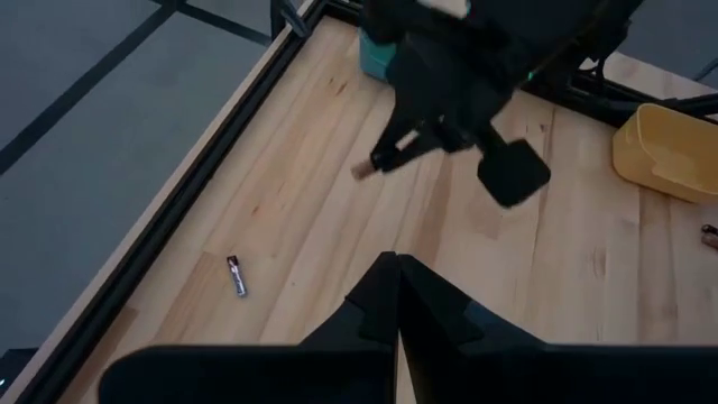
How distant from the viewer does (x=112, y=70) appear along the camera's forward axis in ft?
4.877

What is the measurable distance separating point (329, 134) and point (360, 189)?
8.9 cm

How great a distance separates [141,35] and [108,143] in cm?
58.5

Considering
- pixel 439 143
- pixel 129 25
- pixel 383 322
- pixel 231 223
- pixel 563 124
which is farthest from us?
pixel 129 25

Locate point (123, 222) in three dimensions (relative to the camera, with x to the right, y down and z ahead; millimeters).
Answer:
(-796, 56, 1207)

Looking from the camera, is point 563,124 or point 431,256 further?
point 563,124

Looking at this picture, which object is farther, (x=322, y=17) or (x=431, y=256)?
(x=322, y=17)

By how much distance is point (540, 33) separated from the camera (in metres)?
0.211

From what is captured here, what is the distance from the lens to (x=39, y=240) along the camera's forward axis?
1154 millimetres

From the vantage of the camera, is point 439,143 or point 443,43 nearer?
point 443,43

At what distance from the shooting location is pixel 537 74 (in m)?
0.541

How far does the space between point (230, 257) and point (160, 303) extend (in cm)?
7.7

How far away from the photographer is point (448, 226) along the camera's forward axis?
0.437 m

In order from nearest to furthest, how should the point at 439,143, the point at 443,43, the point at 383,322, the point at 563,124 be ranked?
the point at 383,322 → the point at 443,43 → the point at 439,143 → the point at 563,124

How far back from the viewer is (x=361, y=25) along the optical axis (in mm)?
280

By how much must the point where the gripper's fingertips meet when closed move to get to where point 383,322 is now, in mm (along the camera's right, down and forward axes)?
(-6, 2, -45)

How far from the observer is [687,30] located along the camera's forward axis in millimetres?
2079

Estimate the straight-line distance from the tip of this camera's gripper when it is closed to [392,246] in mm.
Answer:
308

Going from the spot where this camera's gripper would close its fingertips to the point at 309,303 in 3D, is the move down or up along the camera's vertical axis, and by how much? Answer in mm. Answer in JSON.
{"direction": "down", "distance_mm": 81}

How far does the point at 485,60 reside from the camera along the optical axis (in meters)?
0.223

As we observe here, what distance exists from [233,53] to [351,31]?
1.259 meters

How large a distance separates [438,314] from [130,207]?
142.0cm

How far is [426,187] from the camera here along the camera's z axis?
457 millimetres

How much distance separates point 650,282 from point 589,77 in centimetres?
32.2

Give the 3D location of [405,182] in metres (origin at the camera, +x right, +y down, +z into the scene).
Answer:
(0.055, -0.030, 0.456)

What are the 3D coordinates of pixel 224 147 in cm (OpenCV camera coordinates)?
(-16.1, -6.9, 42.8)

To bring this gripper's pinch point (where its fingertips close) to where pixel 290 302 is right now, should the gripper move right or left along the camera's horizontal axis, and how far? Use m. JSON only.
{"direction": "left", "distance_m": 0.083}
